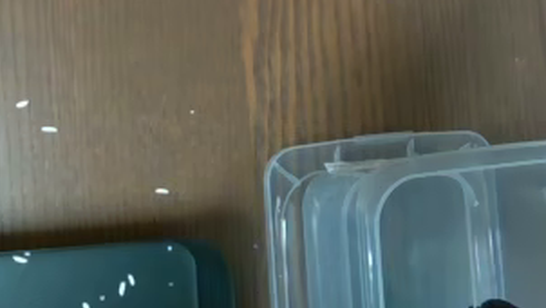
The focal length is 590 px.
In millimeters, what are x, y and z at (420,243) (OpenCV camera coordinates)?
(85, 52, 360)

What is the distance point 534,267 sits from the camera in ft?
1.234

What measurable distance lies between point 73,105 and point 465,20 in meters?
0.238

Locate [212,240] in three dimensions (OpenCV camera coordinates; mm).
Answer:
(-34, 46, 319)

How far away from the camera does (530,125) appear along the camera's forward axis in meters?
0.385

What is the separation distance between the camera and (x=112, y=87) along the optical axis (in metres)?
0.300

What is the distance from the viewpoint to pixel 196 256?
1.031 feet

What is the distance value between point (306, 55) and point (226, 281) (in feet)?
0.438

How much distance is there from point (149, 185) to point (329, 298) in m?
0.118

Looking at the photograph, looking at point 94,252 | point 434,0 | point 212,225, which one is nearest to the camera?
point 94,252

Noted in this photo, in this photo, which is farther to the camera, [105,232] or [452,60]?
[452,60]

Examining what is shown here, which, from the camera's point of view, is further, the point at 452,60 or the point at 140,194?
the point at 452,60

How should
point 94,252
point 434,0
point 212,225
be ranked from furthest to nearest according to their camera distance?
point 434,0 > point 212,225 > point 94,252

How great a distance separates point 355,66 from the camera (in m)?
0.347

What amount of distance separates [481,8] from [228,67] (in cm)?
16.4

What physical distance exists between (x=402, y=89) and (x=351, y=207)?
92mm

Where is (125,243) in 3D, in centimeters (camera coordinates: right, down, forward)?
(-7.7, 4.7, 30.2)

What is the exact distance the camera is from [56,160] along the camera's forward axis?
11.47 inches

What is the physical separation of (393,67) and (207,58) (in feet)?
0.367

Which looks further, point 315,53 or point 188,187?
point 315,53

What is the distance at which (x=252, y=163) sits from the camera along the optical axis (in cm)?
32.7

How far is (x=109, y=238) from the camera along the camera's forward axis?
0.301 m

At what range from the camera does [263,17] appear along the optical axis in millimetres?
328
